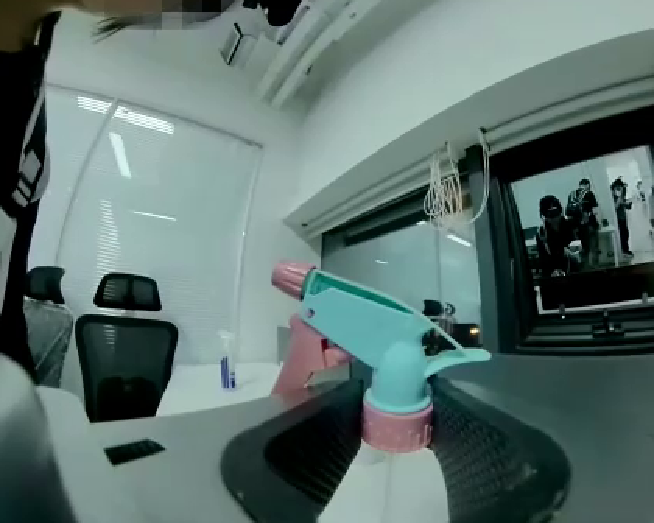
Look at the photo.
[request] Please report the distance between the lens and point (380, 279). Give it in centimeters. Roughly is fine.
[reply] Approx. 158cm.
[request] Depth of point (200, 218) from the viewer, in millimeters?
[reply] Approx. 1584mm.
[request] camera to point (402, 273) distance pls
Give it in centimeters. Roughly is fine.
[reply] Approx. 141cm.
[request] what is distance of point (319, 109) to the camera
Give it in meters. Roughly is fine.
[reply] Approx. 1.76m.
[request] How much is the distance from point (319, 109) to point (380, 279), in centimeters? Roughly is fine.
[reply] Approx. 143cm.
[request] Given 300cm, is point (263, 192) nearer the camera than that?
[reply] Yes.
